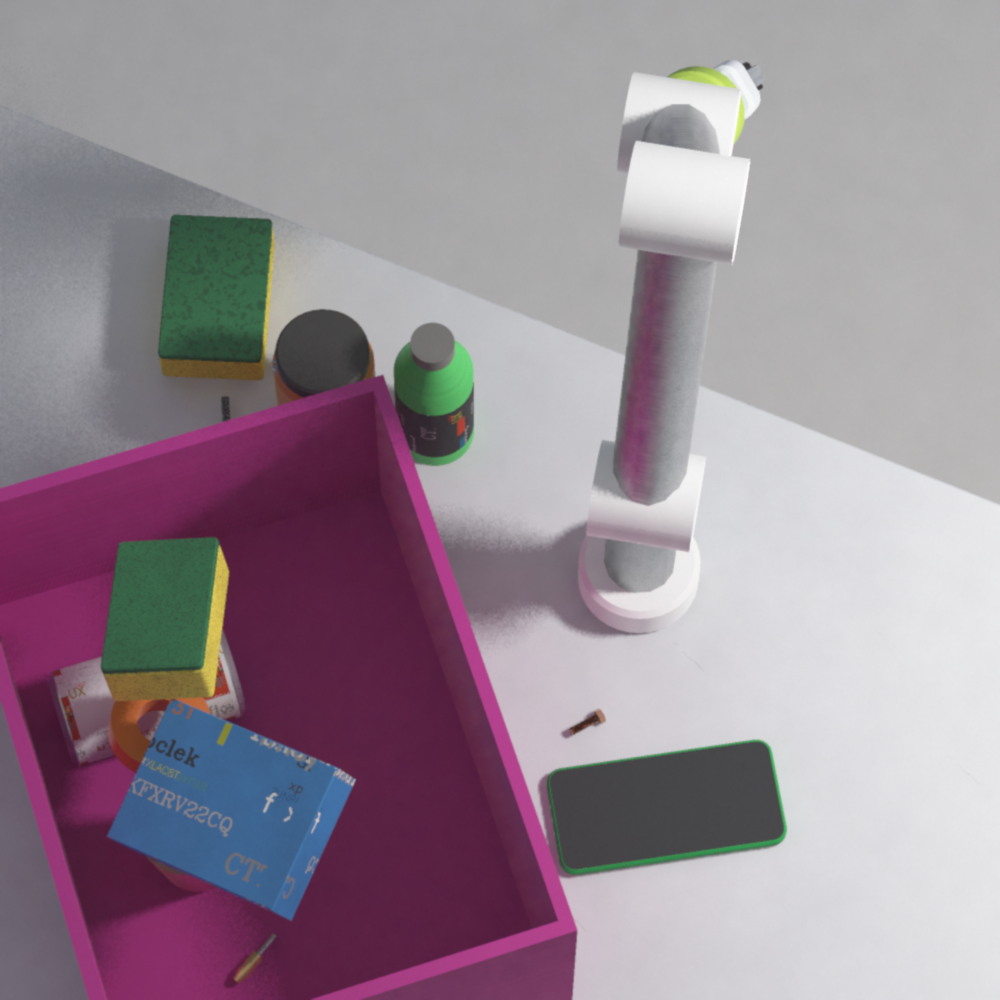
Query: distance camera the bottle @ 435,395
I need it in m.
Result: Around 2.51 m
Query: Range to the box @ 231,808? I need it in m.
Result: Around 2.36 m
Query: Please report the distance between the lens and pixel 967,337. I need it in m.
Result: Around 3.44 m
Query: What's the distance from my viewpoint to the plug @ 252,961? I need it in m.
Result: Around 2.46 m
Query: Give me the range from the camera to the sponge @ 216,297. I need it in m.
Result: Around 2.62 m
Query: How far apart, point to point, are the box @ 231,808 and pixel 967,337? I need it in m.
Result: Around 1.28 m
